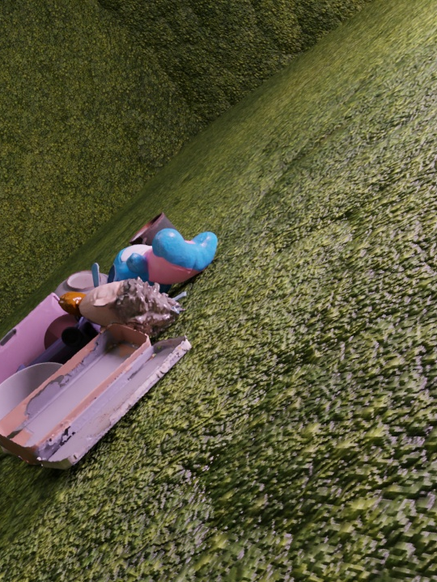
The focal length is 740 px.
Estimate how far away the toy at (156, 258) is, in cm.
117.4
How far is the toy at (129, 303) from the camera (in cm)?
100.4
